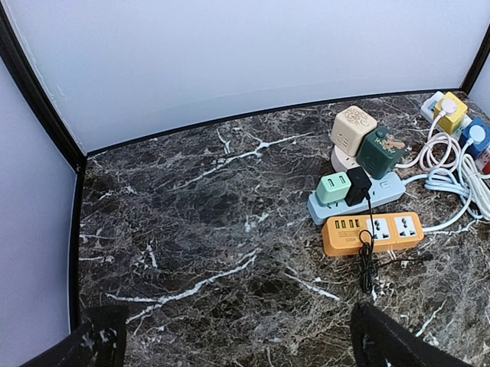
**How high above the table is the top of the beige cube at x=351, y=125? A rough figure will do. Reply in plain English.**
It reaches 9cm.

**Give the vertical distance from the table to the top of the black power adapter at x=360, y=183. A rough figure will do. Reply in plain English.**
Its top is 8cm up.

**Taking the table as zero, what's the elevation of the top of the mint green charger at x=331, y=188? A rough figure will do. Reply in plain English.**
Its top is 7cm up.

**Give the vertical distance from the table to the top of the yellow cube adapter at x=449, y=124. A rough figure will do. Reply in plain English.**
It reaches 10cm.

